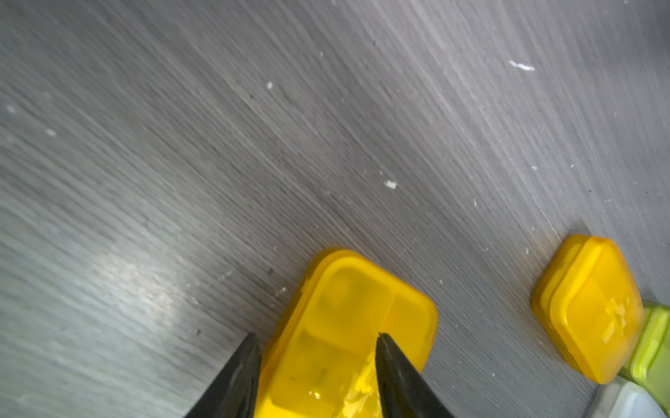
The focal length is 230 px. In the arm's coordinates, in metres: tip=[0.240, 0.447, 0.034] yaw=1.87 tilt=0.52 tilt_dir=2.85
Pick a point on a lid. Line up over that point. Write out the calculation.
Lid: pixel (596, 311)
Spot straight below the gripper: (317, 323)
Offset right in the image: about 0.186 m
Offset up in the image: about -0.012 m, ignoring height (the point only appears above the landing spot because of the viewpoint)
Image right, in the arm's axes = (cos(yaw), sin(yaw)) = (cos(1.87), sin(1.87)) = (-0.295, 0.956)
Image up, in the arm's axes = (-sin(yaw), cos(yaw)) = (-0.956, -0.295)
Move = offset right * image right + offset up * image up = 0.186 * (-0.295, 0.956) + (-0.012) * (-0.956, -0.295) = (-0.043, 0.181) m
Target = tip + move = (0.240, 0.447) + (-0.043, 0.181) = (0.197, 0.628) m
Length of the move = sqrt((-0.043)^2 + 0.181^2) = 0.186 m
Lined up to begin with (within 0.02 m)? 0.186 >= 0.02, so no
